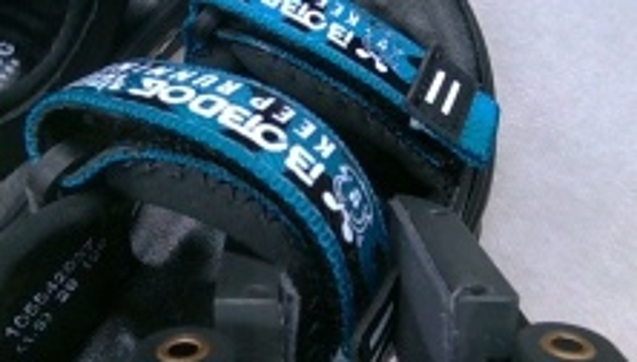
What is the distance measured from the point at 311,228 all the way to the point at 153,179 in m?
0.025

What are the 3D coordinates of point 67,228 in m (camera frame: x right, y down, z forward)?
(-0.038, 0.007, 0.092)

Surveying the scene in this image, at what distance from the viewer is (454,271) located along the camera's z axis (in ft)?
0.269

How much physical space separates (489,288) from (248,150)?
3.6 centimetres

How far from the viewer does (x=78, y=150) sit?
0.095m

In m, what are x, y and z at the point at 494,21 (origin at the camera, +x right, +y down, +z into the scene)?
(0.055, -0.050, 0.200)

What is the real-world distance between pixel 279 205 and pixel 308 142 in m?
0.011

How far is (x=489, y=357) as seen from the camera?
0.077 metres

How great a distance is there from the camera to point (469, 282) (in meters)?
0.079

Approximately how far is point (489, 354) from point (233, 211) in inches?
1.53

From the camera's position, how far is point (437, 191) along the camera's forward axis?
122 millimetres

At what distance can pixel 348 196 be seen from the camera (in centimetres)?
9.3

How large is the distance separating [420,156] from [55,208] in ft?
0.213

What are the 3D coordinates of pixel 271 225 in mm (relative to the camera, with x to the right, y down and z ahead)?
(-7, 6, 88)

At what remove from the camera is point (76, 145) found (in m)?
0.096

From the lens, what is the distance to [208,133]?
0.278 ft

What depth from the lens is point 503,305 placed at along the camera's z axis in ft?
0.249
